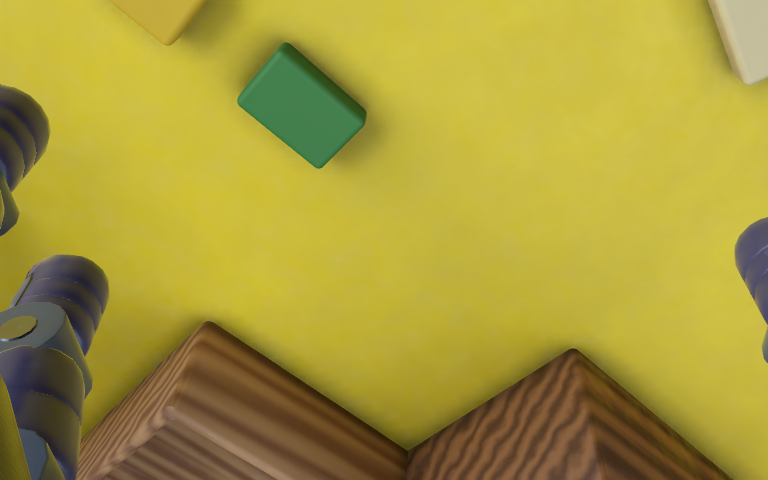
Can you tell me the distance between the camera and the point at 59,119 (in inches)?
32.97

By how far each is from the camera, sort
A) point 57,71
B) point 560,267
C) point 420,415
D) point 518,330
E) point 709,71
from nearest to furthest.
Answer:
point 709,71 < point 57,71 < point 560,267 < point 518,330 < point 420,415

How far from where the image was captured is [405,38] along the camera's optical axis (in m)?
0.749

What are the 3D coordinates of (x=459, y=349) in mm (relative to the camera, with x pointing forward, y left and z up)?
(1012, -116, -168)

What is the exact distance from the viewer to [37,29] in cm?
77.3

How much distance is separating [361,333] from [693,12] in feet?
2.008

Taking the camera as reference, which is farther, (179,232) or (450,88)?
(179,232)

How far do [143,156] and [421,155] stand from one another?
0.362m

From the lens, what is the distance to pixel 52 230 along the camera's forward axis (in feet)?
3.078

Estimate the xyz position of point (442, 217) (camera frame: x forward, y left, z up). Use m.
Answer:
(0.880, -0.078, 0.030)

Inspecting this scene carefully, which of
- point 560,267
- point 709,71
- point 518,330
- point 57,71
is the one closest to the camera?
point 709,71

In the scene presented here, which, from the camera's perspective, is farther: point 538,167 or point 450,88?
point 538,167

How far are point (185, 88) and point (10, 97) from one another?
2.301 feet

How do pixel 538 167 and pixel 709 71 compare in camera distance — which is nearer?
pixel 709 71

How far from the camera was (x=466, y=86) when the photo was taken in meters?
0.775

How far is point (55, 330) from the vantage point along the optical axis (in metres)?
0.138

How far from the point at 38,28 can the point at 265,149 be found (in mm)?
294

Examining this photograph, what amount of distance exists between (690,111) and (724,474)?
2.236 feet

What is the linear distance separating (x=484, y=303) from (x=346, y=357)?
23.9cm

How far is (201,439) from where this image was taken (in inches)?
45.42

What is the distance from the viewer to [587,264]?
0.906 m

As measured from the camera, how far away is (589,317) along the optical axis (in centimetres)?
95.9

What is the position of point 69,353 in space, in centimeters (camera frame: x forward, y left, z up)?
(14.2, 6.8, -2.4)
